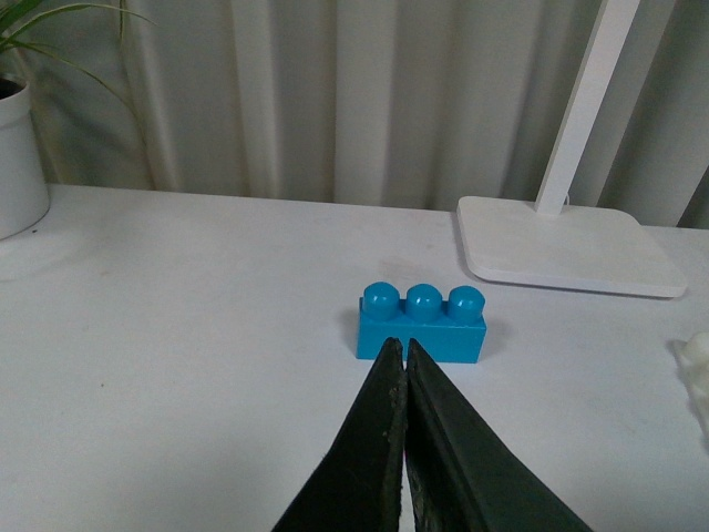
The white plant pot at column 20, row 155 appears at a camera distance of 472 mm.
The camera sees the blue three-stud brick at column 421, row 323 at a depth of 339 mm.
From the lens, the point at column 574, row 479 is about 284 mm away.
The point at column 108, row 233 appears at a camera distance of 503 mm.
